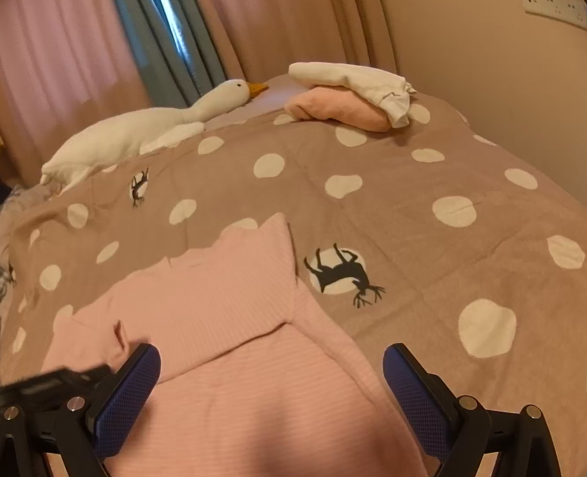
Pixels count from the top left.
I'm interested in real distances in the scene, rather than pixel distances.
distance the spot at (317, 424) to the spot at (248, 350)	0.102 meters
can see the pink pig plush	N
